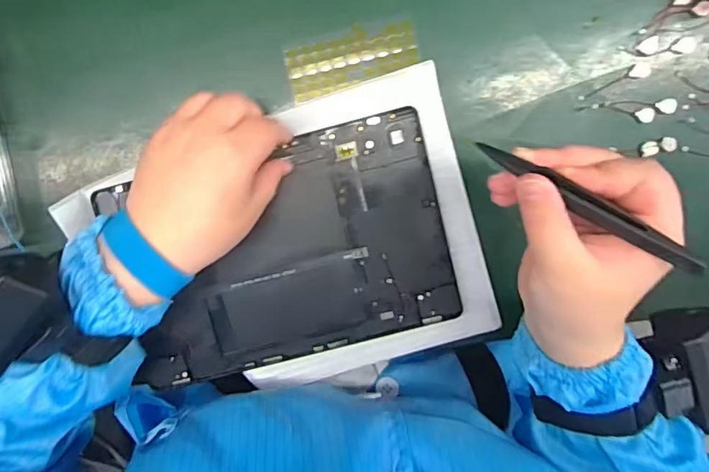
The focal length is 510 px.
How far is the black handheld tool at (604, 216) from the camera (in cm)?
25.2
